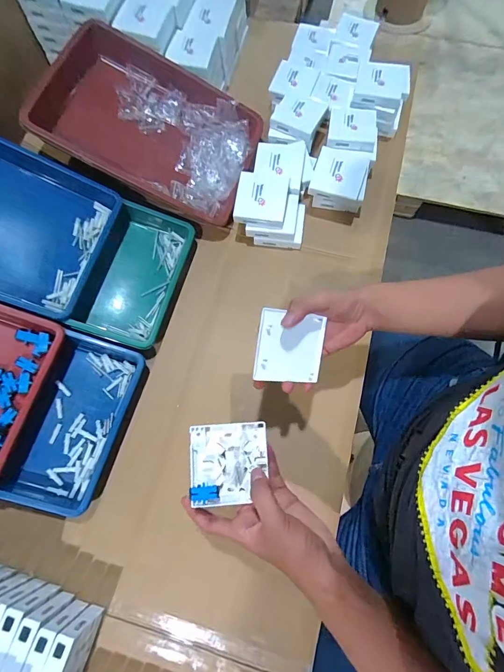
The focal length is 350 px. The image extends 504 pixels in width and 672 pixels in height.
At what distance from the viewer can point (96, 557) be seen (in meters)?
0.48

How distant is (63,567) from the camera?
47.3 cm

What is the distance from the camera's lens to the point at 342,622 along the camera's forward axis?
31.8 centimetres

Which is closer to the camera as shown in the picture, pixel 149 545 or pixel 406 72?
pixel 149 545

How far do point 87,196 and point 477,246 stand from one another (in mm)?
1556

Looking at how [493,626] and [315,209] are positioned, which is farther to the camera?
[315,209]

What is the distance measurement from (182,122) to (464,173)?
1336mm

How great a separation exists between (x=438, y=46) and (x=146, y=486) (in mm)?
2191

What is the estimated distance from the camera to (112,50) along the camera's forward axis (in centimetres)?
61.0

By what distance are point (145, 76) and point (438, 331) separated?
66.6cm

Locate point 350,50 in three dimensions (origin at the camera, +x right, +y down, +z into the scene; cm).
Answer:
(20.3, -59.1, 72.2)

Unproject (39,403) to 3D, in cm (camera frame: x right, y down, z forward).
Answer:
(-31.3, 9.9, 51.4)

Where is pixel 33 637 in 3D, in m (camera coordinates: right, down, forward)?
(-0.240, 0.333, 0.385)

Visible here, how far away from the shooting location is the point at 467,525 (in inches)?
10.23

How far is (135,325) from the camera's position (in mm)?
577

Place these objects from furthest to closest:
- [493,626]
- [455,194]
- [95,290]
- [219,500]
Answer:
[455,194] > [95,290] > [219,500] > [493,626]

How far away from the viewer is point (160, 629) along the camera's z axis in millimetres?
458

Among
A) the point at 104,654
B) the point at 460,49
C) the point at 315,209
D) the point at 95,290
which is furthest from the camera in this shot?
the point at 460,49

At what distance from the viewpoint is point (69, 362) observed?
1.771ft

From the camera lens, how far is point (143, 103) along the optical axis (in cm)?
63.4

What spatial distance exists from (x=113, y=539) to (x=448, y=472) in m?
0.45

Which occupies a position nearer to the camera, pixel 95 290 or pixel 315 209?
pixel 95 290

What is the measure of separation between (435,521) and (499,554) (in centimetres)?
7.0
